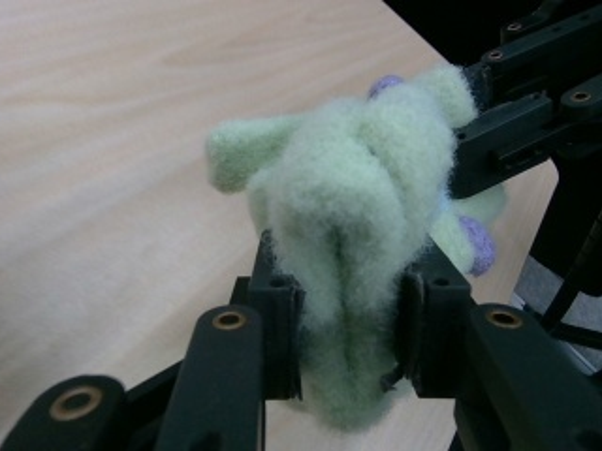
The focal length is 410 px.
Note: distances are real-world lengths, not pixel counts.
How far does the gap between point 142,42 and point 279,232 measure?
0.217 metres

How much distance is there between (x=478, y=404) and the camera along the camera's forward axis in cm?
6.7

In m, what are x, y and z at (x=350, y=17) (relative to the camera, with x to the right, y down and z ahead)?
(0.046, -0.191, 0.371)

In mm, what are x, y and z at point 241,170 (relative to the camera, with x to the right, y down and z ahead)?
(-15, -14, 103)

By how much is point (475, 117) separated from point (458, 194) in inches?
0.91

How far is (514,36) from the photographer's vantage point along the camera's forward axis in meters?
0.170

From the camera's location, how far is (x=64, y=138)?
19.0 centimetres

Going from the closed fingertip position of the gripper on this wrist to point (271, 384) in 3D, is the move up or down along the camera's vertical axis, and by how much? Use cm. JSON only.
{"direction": "down", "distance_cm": 2.5}

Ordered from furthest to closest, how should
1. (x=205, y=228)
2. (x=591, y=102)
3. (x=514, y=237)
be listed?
1. (x=514, y=237)
2. (x=205, y=228)
3. (x=591, y=102)

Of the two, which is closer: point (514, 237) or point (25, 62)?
point (25, 62)

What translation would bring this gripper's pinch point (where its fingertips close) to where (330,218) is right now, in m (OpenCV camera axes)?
(-0.007, -0.008, -0.036)

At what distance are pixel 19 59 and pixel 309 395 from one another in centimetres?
21.7

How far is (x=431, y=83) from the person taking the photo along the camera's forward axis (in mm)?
115

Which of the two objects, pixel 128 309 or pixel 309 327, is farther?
pixel 128 309

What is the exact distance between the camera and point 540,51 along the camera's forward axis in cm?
15.2

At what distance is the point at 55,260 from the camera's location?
0.161 meters

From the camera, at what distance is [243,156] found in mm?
104

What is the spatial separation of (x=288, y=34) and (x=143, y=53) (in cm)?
12.2

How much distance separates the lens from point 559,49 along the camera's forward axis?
15.3 cm

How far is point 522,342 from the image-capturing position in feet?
0.204

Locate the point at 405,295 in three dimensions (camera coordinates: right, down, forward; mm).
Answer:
(21, 14, 82)

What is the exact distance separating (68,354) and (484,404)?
0.140m

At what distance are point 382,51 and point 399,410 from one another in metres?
0.301

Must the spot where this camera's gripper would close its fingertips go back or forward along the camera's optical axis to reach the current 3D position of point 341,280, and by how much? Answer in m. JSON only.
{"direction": "back", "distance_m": 0.031}

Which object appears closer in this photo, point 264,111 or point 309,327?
point 309,327

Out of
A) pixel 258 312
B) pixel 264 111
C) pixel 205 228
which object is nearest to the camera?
pixel 258 312

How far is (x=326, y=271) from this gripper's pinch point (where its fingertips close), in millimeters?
33
